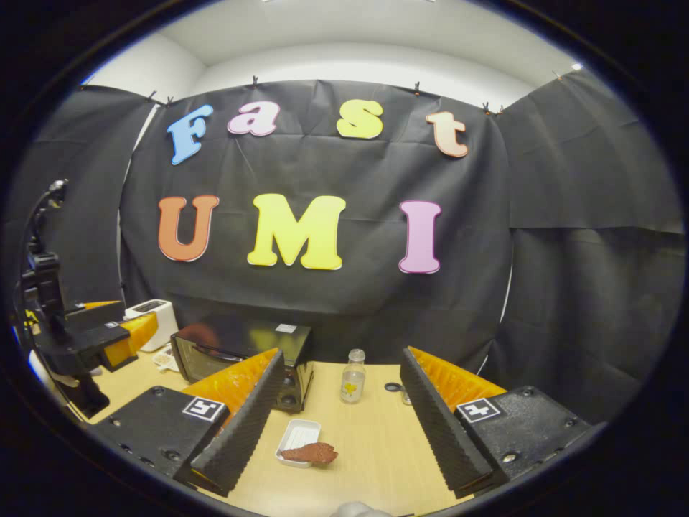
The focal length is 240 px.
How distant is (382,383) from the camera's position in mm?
579

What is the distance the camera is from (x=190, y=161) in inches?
30.58

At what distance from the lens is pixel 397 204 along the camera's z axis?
31.94 inches

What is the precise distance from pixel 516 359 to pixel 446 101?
1.336m

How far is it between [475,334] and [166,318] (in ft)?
4.073

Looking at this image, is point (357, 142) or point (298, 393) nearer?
point (298, 393)

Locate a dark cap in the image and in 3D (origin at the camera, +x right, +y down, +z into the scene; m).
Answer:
[393, 387], at (0.143, 0.417, 0.554)

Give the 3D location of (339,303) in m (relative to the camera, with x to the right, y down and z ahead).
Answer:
(-0.019, 0.182, 0.810)

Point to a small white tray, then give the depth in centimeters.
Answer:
[296,436], 33.3 centimeters

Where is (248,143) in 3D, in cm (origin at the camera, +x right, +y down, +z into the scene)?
(-39.2, -54.1, 78.5)

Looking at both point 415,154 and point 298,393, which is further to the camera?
point 415,154

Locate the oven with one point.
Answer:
(242, 355)

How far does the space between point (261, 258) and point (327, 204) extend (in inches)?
12.98

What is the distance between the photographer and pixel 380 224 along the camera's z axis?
2.658ft

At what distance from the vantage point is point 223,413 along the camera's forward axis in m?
0.060

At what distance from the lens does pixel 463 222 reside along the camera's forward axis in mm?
810

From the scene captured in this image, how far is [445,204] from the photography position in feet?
2.596

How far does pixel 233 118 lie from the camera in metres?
0.771

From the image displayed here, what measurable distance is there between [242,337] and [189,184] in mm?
777

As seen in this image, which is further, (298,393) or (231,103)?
(231,103)
